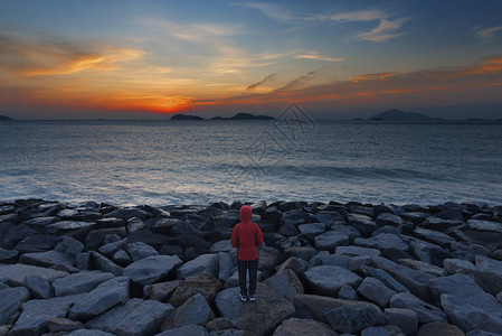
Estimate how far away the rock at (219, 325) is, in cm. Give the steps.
Edges: (205, 327), (232, 321)
Real span: about 36.6 cm
Span in the image = sqrt((232 - 205)^2 + (327 - 321)^2) = 28 px
Focal length: about 310 px
Distance from the camera = focal length * real span / span in the image = 310 * 36.6 / 28 = 405.2 cm
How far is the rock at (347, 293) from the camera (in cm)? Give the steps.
Edges: (337, 295), (357, 295)
Real span: about 32.3 cm
Span in the image = 357 - 337 = 20 px
Distance from the camera = focal length * real span / span in the image = 310 * 32.3 / 20 = 500.6 cm
